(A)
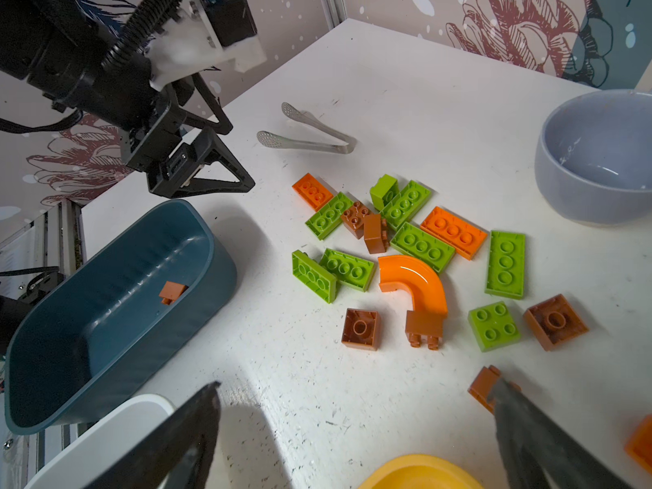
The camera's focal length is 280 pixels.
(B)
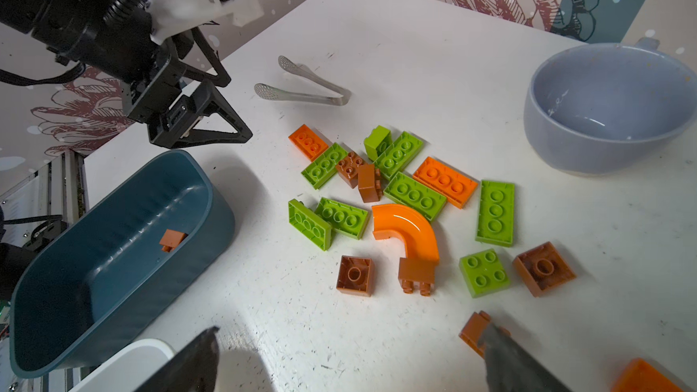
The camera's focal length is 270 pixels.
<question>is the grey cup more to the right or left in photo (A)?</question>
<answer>right</answer>
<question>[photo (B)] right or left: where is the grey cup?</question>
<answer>right</answer>
